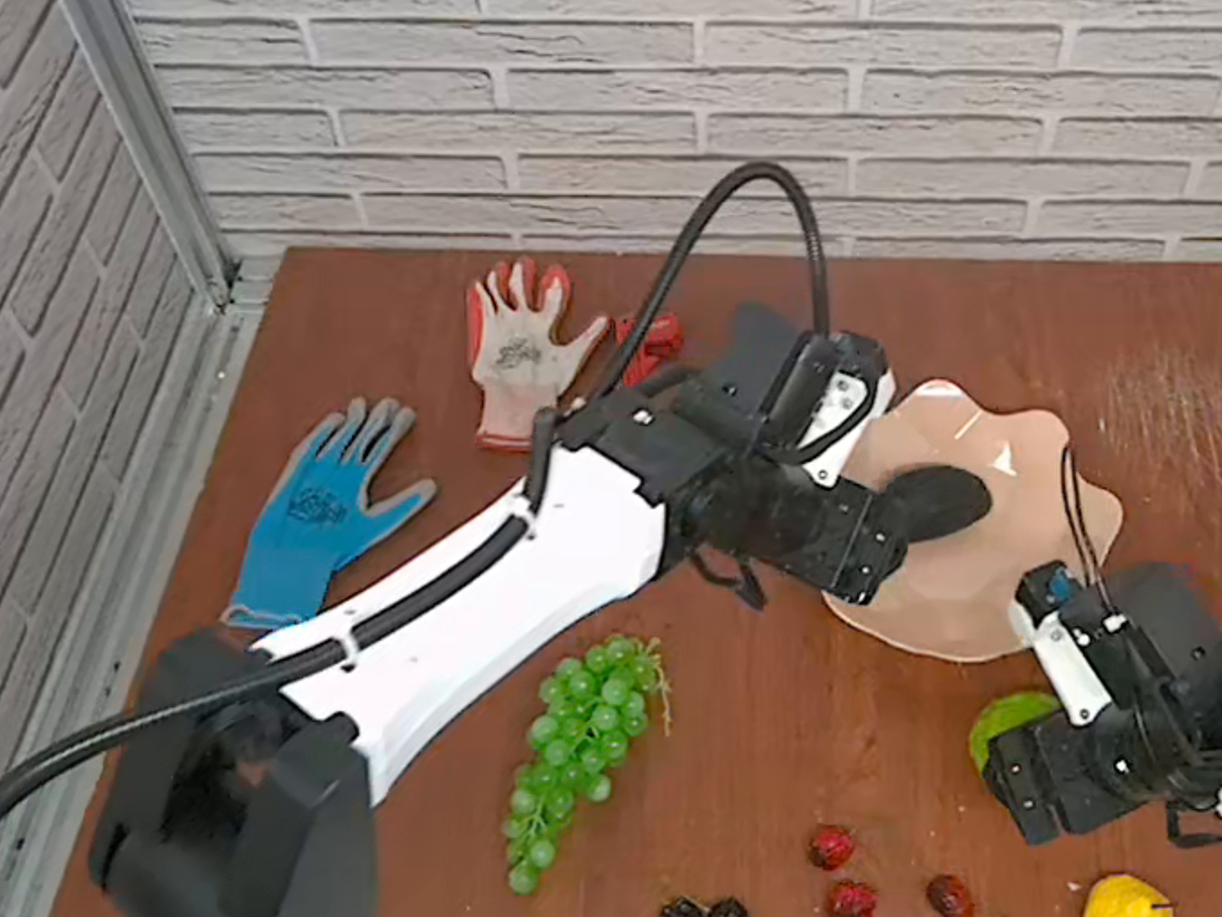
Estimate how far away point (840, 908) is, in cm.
84.7
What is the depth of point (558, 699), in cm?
91.4
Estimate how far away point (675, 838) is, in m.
0.90
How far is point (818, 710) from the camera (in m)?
0.96
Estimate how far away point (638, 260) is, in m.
1.27
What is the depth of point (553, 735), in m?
0.89
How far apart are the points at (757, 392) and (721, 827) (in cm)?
37.8
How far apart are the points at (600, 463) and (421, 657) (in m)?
0.13
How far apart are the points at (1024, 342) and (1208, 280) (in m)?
0.21
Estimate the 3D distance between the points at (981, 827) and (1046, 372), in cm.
43.2
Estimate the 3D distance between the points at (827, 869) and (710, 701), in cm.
15.2
